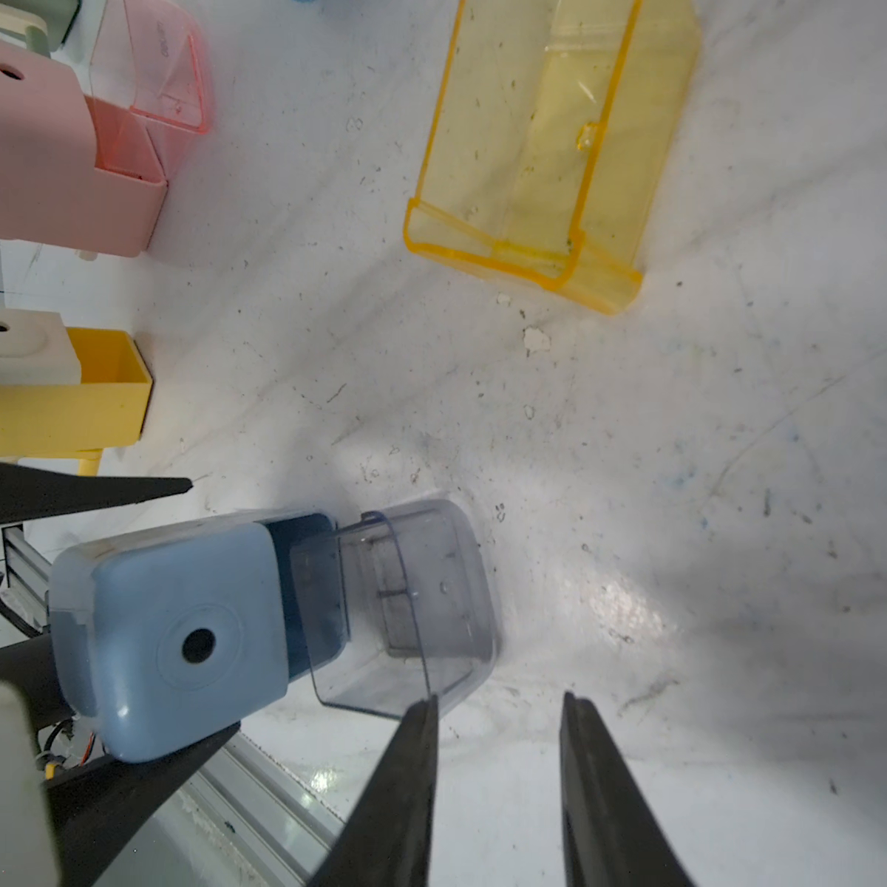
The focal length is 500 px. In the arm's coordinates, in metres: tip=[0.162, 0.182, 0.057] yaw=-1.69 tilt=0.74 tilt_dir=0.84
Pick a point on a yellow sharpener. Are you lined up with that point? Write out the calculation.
Yellow sharpener: pixel (40, 389)
Spot straight below the gripper: (608, 639)
Gap right in the picture ~ -0.277 m
Gap up in the picture ~ 0.064 m
Picture right, in the arm's axes = (cos(yaw), sin(yaw)) = (cos(-1.69), sin(-1.69)) = (-0.119, -0.993)
Picture up, in the arm's axes = (-sin(yaw), cos(yaw)) = (0.993, -0.119)
Move = gap right * picture right + gap up * picture up = -0.277 * (-0.119, -0.993) + 0.064 * (0.993, -0.119) = (0.097, 0.267) m
Target = tip + move = (0.162, 0.182) + (0.097, 0.267) = (0.259, 0.449) m
Distance to move = sqrt(0.097**2 + 0.267**2) = 0.284 m
Lined up (within 0.02 m)? 0.284 >= 0.02, so no
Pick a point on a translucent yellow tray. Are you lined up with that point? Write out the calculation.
Translucent yellow tray: pixel (567, 78)
Spot straight below the gripper: (608, 639)
Gap right in the picture ~ -0.012 m
Gap up in the picture ~ 0.135 m
Picture right, in the arm's axes = (cos(yaw), sin(yaw)) = (cos(-1.69), sin(-1.69)) = (-0.119, -0.993)
Picture up, in the arm's axes = (-sin(yaw), cos(yaw)) = (0.993, -0.119)
Move = gap right * picture right + gap up * picture up = -0.012 * (-0.119, -0.993) + 0.135 * (0.993, -0.119) = (0.135, -0.004) m
Target = tip + move = (0.162, 0.182) + (0.135, -0.004) = (0.297, 0.178) m
Distance to move = sqrt(0.135**2 + (-0.004)**2) = 0.135 m
Lined up (within 0.02 m)? 0.135 >= 0.02, so no
